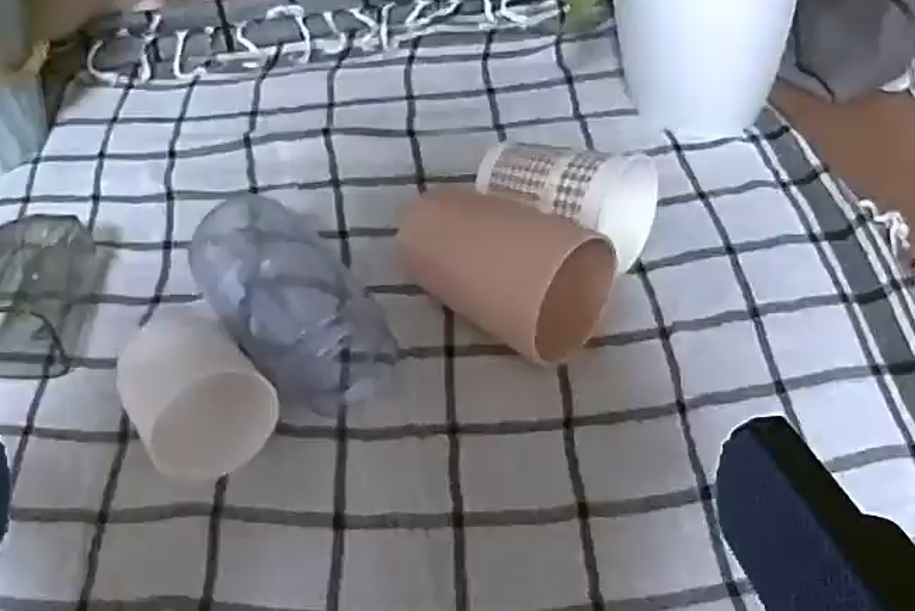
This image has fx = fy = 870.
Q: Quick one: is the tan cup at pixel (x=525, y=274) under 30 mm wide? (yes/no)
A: no
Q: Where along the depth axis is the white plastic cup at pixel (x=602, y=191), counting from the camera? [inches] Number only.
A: 17.9
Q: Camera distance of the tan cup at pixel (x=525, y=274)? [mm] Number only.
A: 416
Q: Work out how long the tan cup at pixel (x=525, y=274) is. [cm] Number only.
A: 12.0
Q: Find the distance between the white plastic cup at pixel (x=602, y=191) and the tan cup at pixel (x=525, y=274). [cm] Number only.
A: 7.5
